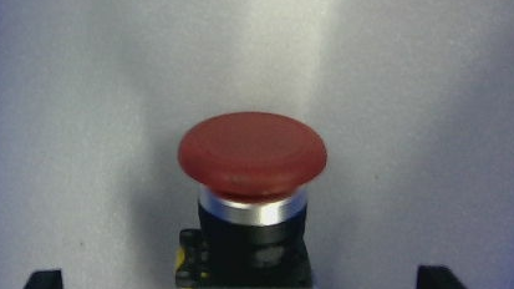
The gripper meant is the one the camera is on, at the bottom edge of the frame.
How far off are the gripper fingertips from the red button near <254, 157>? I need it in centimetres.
~3.7 cm
